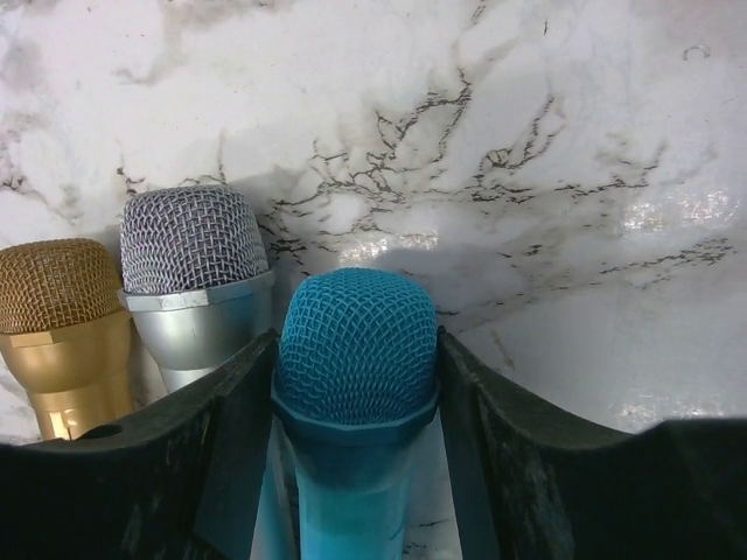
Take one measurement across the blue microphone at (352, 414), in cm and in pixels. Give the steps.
Actual size ≈ 4.2 cm
Endpoints: (277, 414), (433, 414)
Size in the image = 433 - 277 = 156 px
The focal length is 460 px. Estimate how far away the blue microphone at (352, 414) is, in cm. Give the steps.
Depth = focal length · actual size / size in the image = 460 · 4.2 / 156 = 12.4 cm
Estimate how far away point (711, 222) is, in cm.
12.1
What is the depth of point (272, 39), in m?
0.157
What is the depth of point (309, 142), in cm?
15.9
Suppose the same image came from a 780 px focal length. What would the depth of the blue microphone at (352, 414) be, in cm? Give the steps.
Depth = focal length · actual size / size in the image = 780 · 4.2 / 156 = 21.0 cm
